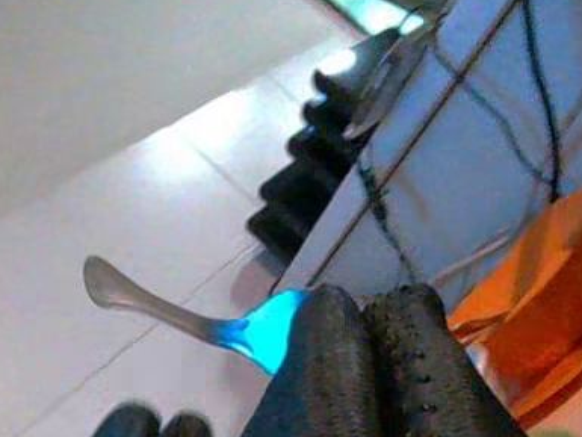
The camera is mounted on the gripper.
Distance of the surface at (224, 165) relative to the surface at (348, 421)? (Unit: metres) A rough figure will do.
1.11 m
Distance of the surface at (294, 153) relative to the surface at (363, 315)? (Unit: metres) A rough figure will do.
0.79 m
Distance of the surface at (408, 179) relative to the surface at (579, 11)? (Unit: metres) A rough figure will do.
0.26 m
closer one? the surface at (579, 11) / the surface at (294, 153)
The surface at (579, 11)
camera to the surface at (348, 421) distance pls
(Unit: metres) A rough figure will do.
0.06 m
